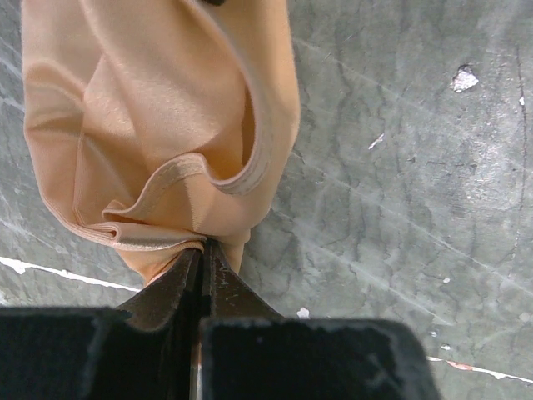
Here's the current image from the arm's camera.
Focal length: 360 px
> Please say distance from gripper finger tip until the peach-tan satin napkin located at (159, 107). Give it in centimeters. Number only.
6.0
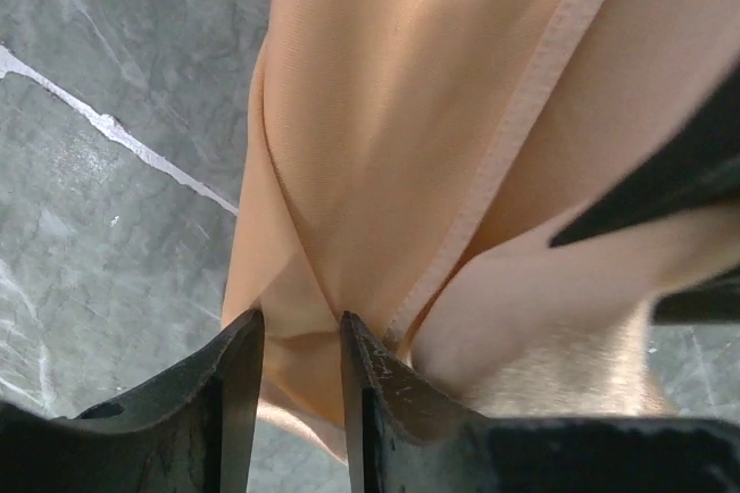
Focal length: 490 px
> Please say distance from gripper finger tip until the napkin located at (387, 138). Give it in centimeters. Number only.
6.0
